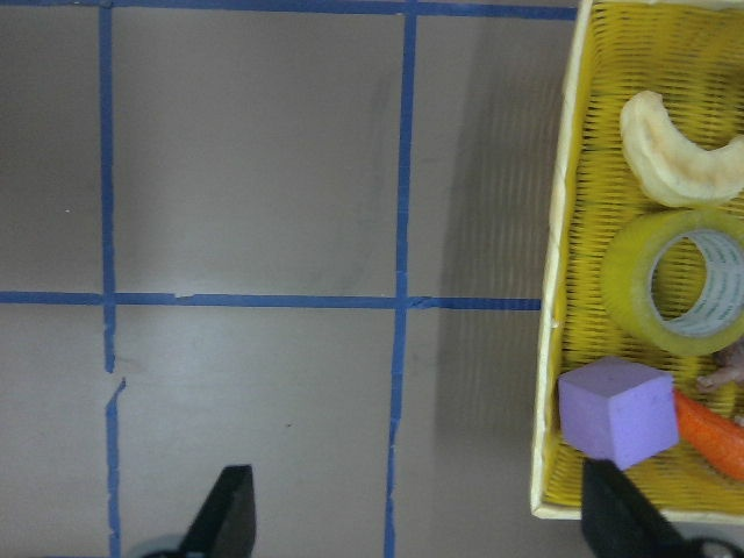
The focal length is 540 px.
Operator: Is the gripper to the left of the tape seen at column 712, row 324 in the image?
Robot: yes
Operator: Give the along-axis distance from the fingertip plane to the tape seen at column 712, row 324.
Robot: 26.3 centimetres
